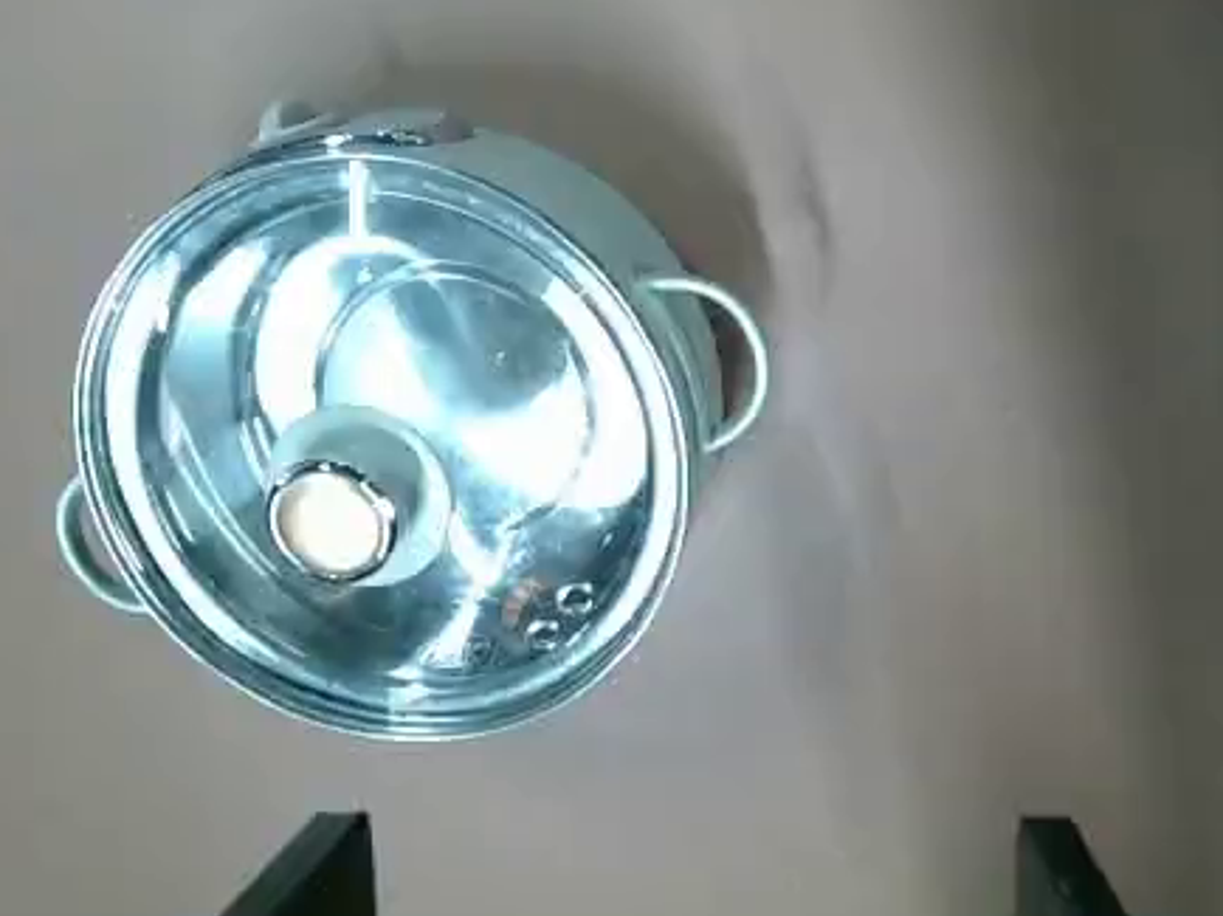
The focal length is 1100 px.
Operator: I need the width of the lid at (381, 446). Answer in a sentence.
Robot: From the image, the width of the lid at (381, 446) is estimated at 24.5 cm.
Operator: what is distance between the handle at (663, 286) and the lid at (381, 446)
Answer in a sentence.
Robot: The segment joining the handle at (663, 286) and the lid at (381, 446) has a length of 13.0 cm.
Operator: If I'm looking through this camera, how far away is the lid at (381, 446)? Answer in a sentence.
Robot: The lid at (381, 446) appears at a camera distance of 40.1 cm.
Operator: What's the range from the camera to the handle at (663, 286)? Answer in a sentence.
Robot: The handle at (663, 286) appears at a camera distance of 45.2 cm.
